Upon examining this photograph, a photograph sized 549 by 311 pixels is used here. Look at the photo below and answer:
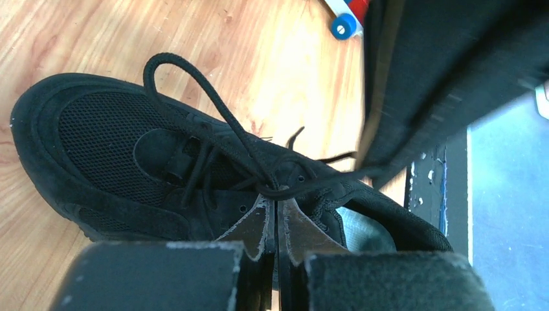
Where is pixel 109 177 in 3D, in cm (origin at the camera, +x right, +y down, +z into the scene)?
(-8.7, 1.0, 14.2)

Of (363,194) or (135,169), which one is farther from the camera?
(363,194)

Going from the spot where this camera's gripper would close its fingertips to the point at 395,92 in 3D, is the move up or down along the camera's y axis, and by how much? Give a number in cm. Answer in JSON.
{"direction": "up", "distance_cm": 3.7}

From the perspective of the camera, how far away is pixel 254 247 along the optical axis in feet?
0.237

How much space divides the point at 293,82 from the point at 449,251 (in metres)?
0.201

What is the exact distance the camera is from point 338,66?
327 mm

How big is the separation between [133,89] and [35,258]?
11.9 centimetres

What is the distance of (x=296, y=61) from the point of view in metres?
0.297

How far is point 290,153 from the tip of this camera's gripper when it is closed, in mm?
25

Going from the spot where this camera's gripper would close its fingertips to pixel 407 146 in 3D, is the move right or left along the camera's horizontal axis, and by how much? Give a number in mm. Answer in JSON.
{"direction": "right", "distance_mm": 47}

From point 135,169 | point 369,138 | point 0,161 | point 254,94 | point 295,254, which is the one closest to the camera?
point 295,254

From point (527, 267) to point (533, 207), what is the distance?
0.115 metres

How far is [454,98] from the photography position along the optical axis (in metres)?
0.078

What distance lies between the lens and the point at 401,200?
33.5 centimetres

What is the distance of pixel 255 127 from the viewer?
0.258 meters

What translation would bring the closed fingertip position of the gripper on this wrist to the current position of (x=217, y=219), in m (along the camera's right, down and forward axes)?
(-0.033, 0.016, 0.003)

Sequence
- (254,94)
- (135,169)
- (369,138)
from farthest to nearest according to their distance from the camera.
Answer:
(254,94)
(135,169)
(369,138)

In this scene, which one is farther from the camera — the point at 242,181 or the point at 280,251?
the point at 242,181

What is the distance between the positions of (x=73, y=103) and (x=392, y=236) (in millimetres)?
230

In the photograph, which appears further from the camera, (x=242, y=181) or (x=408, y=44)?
(x=242, y=181)

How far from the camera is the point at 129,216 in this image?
0.147 meters

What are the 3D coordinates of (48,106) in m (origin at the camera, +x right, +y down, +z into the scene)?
(-0.113, -0.025, 0.135)

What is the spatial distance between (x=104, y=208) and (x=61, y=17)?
0.153m

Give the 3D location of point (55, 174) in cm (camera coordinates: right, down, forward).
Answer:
(-11.1, 0.8, 13.7)

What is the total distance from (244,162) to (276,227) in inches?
2.46

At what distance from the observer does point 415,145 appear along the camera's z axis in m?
0.098

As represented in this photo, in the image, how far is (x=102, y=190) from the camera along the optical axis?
142 mm
